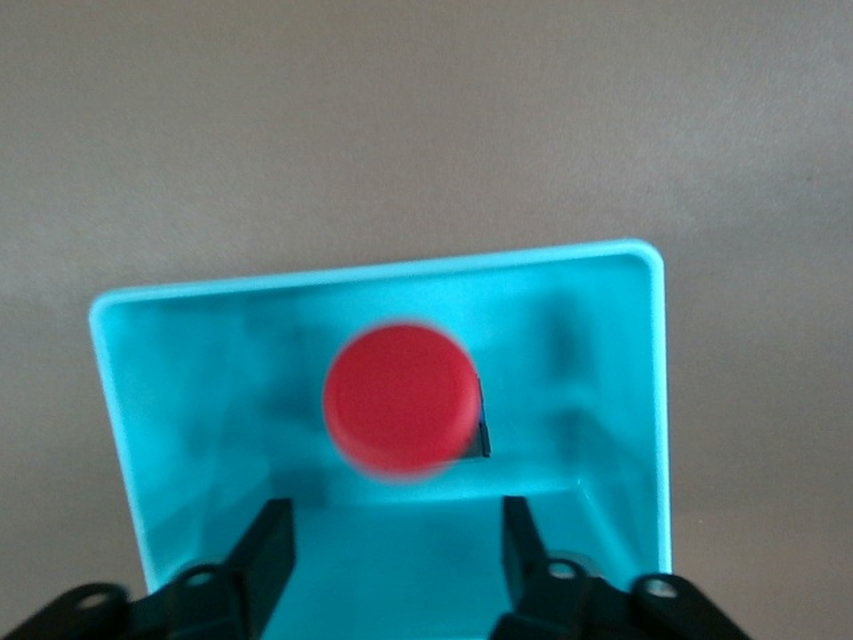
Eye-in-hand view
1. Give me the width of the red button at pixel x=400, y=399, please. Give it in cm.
3.1 cm.
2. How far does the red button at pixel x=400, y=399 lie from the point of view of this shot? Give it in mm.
100 mm.
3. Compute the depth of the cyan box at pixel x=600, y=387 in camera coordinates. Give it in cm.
17.5 cm.
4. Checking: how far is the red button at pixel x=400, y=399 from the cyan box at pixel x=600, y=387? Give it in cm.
9.8 cm.
